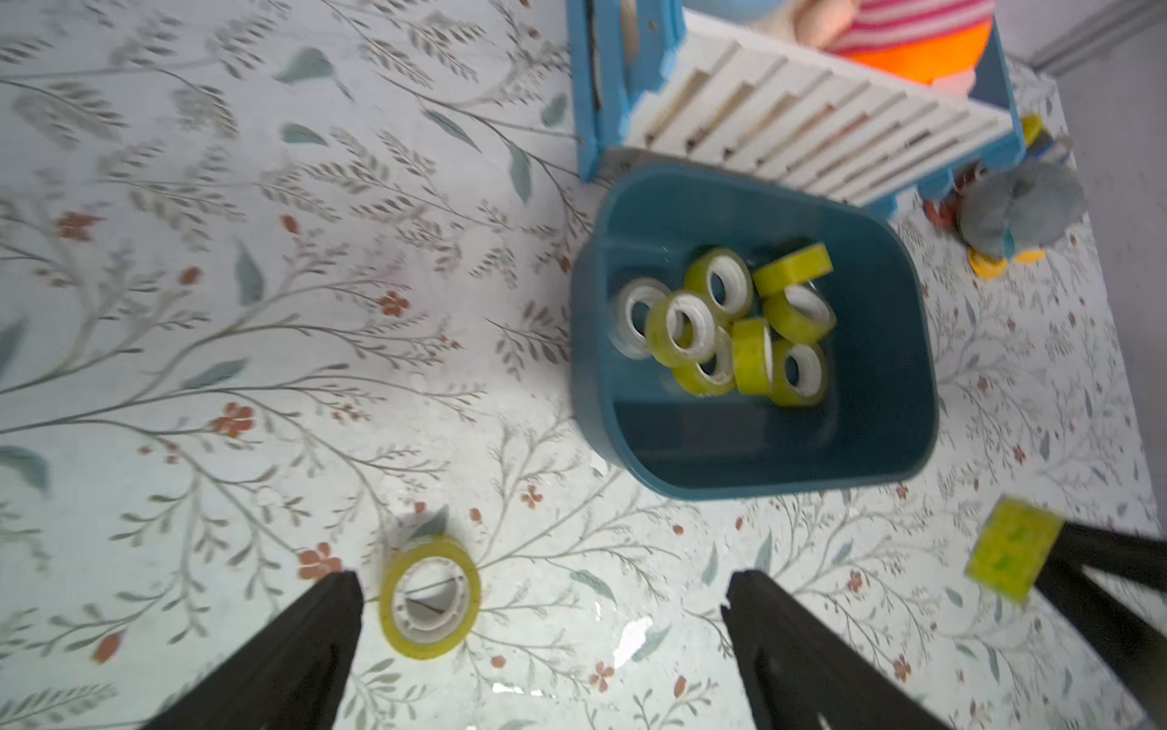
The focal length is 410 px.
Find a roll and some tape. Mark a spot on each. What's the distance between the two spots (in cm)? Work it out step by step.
Roll: pixel (800, 315), depth ≈ 28.6 cm
Tape: pixel (423, 632), depth ≈ 19.8 cm
Offset across the image ≈ 28.1 cm
Depth offset = 28.6 − 19.8 = 8.8 cm
Distance = √(offset across the image² + depth offset²) = √(28.1² + 8.8²) = 29.4 cm
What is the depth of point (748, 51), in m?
0.209
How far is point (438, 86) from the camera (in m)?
0.250
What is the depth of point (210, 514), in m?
0.186
